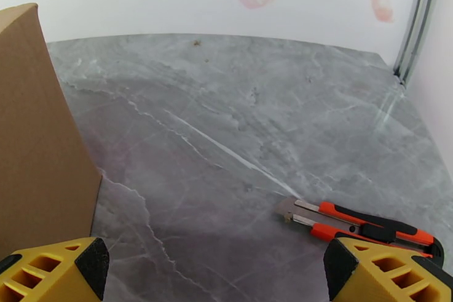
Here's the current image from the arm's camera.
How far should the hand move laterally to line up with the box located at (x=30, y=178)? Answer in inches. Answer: Left 4.1 inches
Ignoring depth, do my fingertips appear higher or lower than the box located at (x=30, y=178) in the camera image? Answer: Lower
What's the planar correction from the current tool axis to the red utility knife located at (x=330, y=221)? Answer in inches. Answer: Right 3.5 inches, then down 2.5 inches
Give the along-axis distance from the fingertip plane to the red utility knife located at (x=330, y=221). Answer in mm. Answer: 68 millimeters
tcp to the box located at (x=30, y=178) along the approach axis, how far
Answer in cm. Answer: 3.0 centimeters
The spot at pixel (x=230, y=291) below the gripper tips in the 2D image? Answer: Yes
